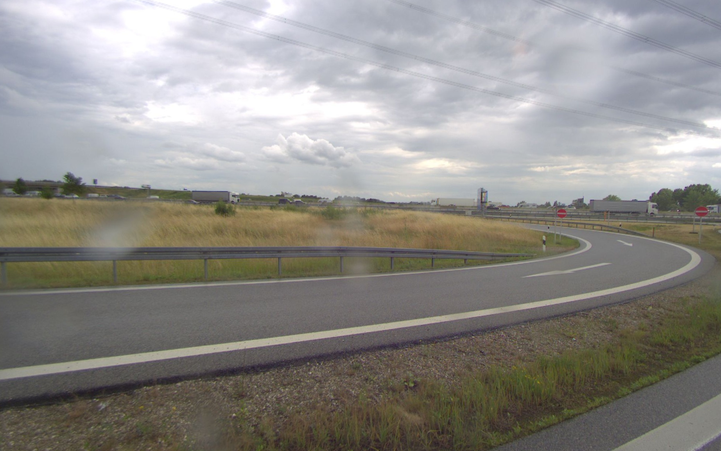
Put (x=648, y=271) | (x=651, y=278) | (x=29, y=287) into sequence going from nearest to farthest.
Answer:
1. (x=29, y=287)
2. (x=651, y=278)
3. (x=648, y=271)

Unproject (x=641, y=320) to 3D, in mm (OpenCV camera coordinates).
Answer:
(4406, 1433, 5924)

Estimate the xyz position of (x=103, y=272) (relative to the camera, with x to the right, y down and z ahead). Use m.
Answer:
(-7.42, 1.31, 11.32)

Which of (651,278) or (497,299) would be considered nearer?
(497,299)

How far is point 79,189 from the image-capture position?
257ft

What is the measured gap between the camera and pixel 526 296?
7.22 m

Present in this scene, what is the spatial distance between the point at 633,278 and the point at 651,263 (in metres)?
5.25

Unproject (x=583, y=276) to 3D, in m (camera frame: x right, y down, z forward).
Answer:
(6.11, 1.35, 10.40)

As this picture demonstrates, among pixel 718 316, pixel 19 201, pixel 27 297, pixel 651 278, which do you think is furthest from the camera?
pixel 19 201

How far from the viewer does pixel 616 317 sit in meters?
6.13

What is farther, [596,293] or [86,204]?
[86,204]

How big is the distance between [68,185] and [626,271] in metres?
92.7

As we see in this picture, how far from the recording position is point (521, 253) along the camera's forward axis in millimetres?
18414

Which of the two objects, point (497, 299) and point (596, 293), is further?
point (596, 293)

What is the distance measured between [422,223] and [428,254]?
1804 cm

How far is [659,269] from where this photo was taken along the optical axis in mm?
12067

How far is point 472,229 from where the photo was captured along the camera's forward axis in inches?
1199

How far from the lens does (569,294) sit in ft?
25.2

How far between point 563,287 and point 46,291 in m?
10.2

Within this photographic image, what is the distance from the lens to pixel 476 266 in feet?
42.3

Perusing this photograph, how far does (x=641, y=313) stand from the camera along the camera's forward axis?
6.37 meters

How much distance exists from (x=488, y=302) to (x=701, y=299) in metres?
4.75

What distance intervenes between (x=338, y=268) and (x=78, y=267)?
7.43 meters
